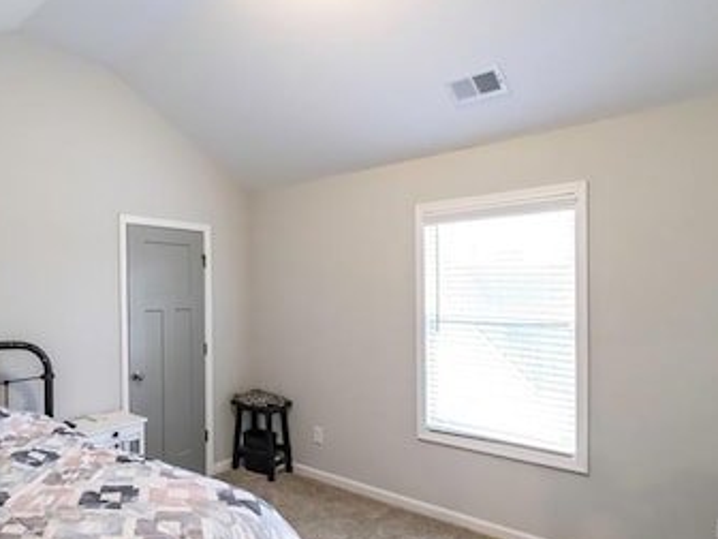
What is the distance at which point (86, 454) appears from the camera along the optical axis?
6.82ft

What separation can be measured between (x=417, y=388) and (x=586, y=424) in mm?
998

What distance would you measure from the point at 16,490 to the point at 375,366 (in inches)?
95.4

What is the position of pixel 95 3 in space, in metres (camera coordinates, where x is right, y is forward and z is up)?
(-1.39, 2.78, 1.38)

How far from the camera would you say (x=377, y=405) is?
148 inches

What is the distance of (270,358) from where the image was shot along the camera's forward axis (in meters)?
4.37

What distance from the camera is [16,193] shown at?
9.81ft

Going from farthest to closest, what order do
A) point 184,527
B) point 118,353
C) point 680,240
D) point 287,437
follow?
1. point 287,437
2. point 118,353
3. point 680,240
4. point 184,527

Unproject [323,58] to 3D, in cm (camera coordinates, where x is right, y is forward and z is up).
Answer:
(-22, 301, 111)

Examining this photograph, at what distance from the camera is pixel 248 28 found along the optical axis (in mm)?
2924

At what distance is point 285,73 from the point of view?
3179mm

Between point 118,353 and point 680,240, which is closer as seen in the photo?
point 680,240

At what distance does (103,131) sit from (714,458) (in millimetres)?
3797

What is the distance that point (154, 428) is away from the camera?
12.0 ft

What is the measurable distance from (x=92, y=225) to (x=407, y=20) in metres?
2.24

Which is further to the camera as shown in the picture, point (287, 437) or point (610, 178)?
point (287, 437)

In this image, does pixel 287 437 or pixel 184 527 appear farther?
pixel 287 437

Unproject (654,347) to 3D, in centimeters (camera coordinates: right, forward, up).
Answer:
(137, 280, -39)

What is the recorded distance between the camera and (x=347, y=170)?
3.91 meters

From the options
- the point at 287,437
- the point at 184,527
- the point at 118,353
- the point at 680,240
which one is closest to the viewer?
the point at 184,527

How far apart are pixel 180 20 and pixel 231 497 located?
98.1 inches

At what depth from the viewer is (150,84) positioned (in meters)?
3.56

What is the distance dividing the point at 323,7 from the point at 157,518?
2359mm
